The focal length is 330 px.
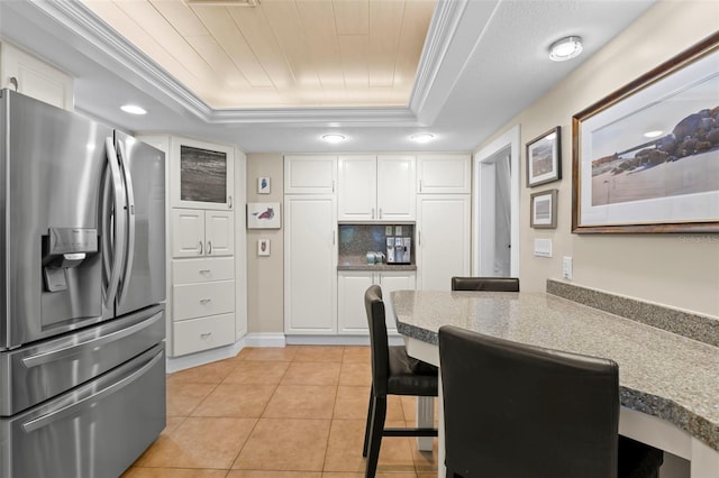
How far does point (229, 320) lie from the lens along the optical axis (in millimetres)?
3438

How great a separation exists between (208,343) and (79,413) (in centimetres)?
190

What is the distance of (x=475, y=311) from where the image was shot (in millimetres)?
1472

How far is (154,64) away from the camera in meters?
2.03

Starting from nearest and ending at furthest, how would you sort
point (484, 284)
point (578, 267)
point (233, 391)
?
point (578, 267) < point (484, 284) < point (233, 391)

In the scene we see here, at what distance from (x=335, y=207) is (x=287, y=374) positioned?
178 cm

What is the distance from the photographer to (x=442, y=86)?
210 centimetres

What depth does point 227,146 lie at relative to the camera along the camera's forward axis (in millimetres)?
3412

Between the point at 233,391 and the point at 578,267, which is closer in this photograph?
the point at 578,267

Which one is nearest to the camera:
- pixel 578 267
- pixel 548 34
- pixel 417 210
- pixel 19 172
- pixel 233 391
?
pixel 19 172

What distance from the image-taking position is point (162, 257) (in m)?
2.05

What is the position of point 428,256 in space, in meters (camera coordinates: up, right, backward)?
(-0.19, 0.77, -3.73)

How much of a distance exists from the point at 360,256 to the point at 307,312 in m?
0.90

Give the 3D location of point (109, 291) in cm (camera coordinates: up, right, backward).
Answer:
(-25, -117, -157)

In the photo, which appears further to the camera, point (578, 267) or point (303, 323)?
point (303, 323)

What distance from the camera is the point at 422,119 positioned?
271 centimetres

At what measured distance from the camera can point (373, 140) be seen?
330cm

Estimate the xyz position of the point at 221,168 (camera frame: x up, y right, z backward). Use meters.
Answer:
(0.71, -1.40, -3.40)

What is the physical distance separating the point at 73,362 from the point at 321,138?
2489 millimetres

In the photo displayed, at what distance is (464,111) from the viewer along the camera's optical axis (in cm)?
250

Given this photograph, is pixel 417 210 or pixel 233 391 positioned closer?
pixel 233 391

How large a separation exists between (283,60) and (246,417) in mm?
2471

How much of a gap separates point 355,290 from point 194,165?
2068mm
